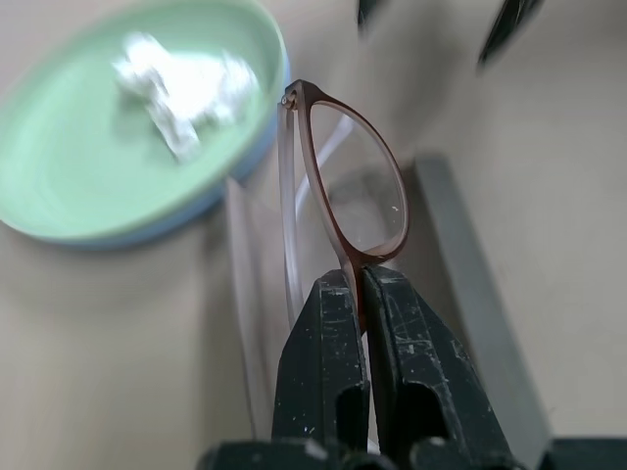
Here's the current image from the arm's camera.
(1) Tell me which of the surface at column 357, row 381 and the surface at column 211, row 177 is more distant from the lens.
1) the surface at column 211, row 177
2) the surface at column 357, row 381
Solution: 1) the surface at column 211, row 177
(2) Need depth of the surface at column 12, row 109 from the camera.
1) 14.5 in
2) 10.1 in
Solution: 2) 10.1 in
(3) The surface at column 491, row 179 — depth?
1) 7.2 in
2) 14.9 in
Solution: 1) 7.2 in
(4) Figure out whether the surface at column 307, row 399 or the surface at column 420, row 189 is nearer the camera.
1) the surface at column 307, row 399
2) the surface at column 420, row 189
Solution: 1) the surface at column 307, row 399
